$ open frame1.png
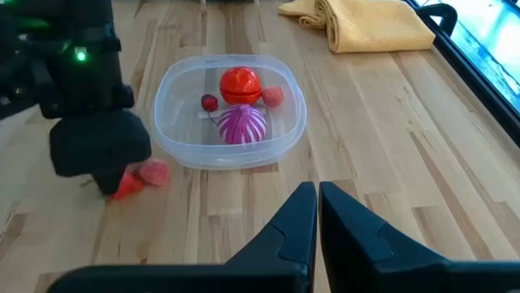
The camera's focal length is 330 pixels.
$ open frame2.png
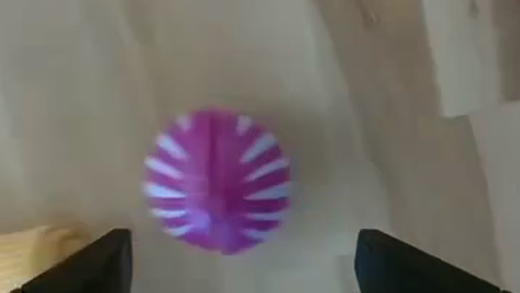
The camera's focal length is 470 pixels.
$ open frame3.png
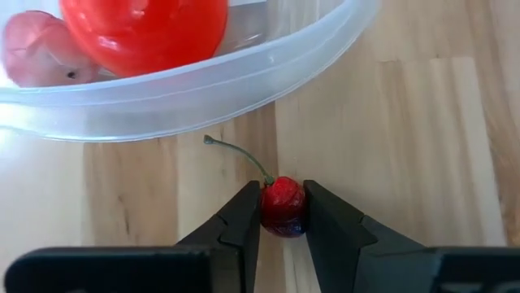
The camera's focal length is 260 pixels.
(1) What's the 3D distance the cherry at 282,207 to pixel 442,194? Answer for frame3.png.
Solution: 6 cm.
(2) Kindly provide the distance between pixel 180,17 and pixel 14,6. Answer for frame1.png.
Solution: 47 cm.
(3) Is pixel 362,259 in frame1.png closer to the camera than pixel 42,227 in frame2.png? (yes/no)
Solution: Yes.
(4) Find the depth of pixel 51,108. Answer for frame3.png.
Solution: 10 cm.
